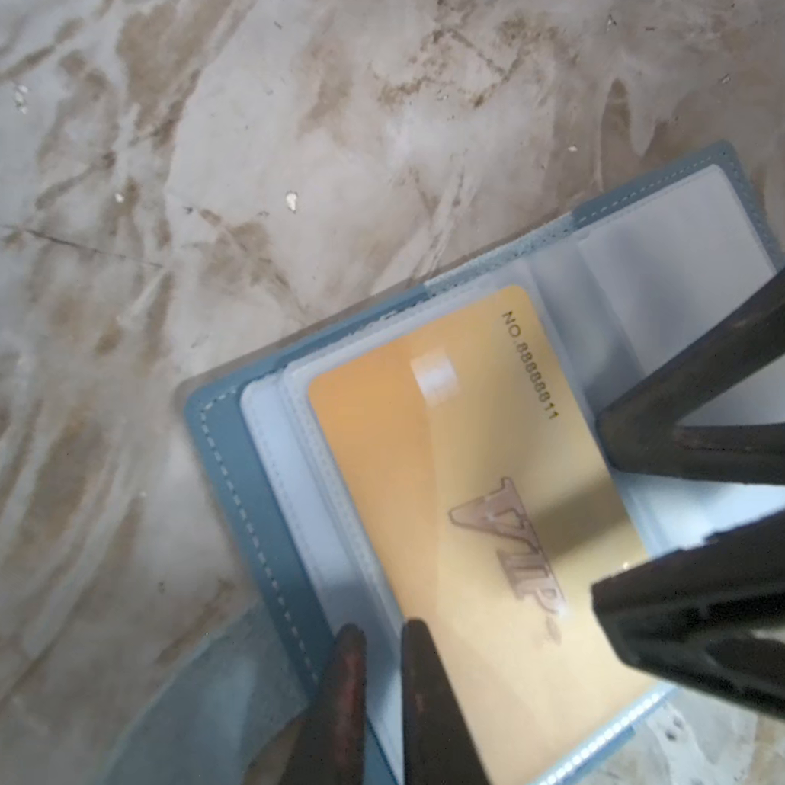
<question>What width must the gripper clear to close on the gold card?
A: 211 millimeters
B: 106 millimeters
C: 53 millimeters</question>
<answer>C</answer>
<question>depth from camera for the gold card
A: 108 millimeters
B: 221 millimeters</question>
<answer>A</answer>
